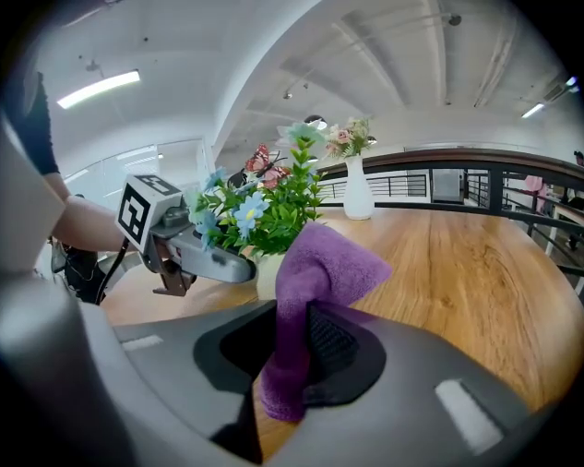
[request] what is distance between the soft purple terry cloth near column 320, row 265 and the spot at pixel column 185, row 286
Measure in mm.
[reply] 175mm
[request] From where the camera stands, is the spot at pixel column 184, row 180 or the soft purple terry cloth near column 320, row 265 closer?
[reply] the soft purple terry cloth near column 320, row 265
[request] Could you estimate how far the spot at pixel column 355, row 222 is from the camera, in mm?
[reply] 418mm
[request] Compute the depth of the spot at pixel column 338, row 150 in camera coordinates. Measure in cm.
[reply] 38.5cm
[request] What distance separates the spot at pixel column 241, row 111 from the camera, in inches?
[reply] 60.1in
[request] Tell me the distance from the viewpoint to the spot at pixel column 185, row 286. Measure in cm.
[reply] 15.2cm
